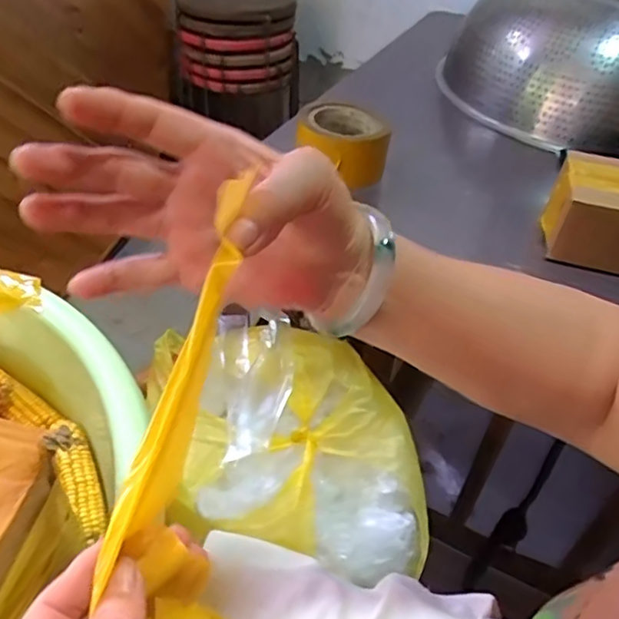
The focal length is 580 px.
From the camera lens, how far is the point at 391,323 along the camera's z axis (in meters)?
0.316

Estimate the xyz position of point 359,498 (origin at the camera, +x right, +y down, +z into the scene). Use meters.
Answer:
(0.054, 0.203, 0.624)

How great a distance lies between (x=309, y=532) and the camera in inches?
21.73

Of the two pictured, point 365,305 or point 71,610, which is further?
point 365,305

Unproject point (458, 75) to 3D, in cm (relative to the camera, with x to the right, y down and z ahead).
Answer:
(22.7, -35.6, 88.0)

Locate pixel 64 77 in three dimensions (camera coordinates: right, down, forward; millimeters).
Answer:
(-521, -494, 1232)

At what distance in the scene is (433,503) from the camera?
3.506 feet

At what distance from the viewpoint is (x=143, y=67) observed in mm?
1428

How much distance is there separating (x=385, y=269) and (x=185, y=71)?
4.328ft

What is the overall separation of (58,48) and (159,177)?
1.168 meters

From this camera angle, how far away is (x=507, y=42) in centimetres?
79.9

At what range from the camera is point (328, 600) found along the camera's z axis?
455 millimetres

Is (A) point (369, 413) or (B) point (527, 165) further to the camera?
(B) point (527, 165)

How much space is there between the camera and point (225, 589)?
1.525 feet

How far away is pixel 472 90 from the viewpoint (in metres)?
0.865

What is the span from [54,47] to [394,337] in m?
1.203

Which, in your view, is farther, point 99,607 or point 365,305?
point 365,305

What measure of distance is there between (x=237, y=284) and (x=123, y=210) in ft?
0.212

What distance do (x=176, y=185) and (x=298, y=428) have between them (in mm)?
408

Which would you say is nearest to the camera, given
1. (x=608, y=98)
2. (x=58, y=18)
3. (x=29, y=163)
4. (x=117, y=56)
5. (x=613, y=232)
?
(x=29, y=163)

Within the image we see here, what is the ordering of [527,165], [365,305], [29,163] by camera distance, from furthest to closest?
1. [527,165]
2. [365,305]
3. [29,163]

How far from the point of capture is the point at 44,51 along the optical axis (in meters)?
1.199

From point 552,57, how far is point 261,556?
70.2 centimetres
